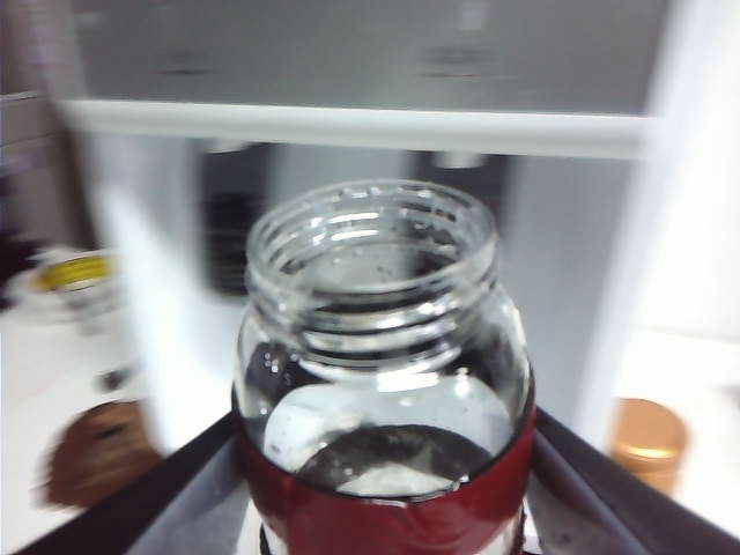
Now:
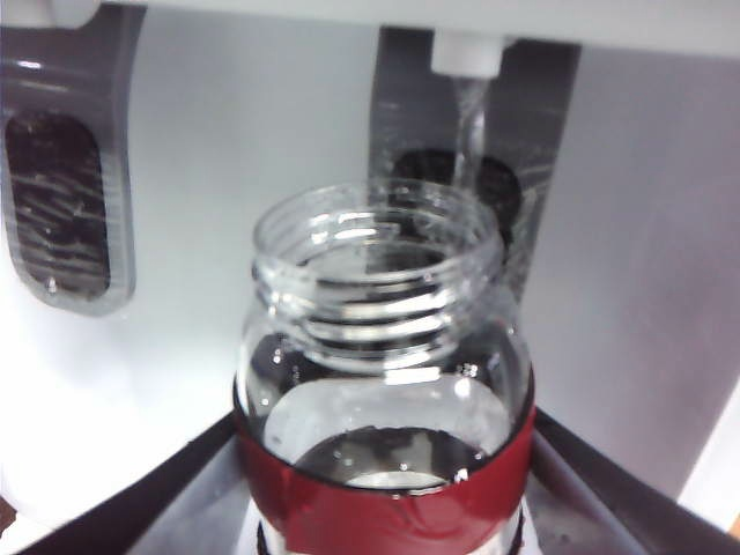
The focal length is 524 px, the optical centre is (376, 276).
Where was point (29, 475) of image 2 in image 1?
[196, 415]
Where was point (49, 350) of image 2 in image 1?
[211, 324]
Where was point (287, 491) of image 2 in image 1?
on the gripper
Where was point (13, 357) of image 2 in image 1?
[189, 330]
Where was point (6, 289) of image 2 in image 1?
[188, 283]
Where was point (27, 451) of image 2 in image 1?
[195, 397]
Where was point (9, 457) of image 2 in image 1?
[184, 401]
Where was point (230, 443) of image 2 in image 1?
on the gripper
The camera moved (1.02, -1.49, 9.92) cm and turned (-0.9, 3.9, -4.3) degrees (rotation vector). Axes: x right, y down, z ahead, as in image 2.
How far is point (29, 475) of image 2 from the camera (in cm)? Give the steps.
Same point in image 1: (196, 415)
Lens distortion: small
With the camera's turn undone = (196, 415) rotated by (0.9, -3.9, 4.3) degrees = (146, 394)
Disparity in x = 146 − 29 = 117 px
Pixels from centre = 146 − 376 = -230 px
Depth = (focal length × move right − pixels from centre × move ahead) ÷ disparity = (524 × 1.02 − (-230) × 9.92) ÷ 117 = (534.48 − (-2281.6)) ÷ 117 = 2816.08 ÷ 117 = 24.1 cm
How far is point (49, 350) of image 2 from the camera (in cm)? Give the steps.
Same point in image 1: (211, 324)
Lens distortion: small
With the camera's turn undone = (211, 324) rotated by (0.9, -3.9, 4.3) degrees = (168, 303)
Disparity in x = 168 − 49 = 119 px
Pixels from centre = 168 − 376 = -208 px
Depth = (focal length × move right − pixels from centre × move ahead) ÷ disparity = (524 × 1.02 − (-208) × 9.92) ÷ 119 = (534.48 − (-2063.36)) ÷ 119 = 2597.84 ÷ 119 = 21.8 cm
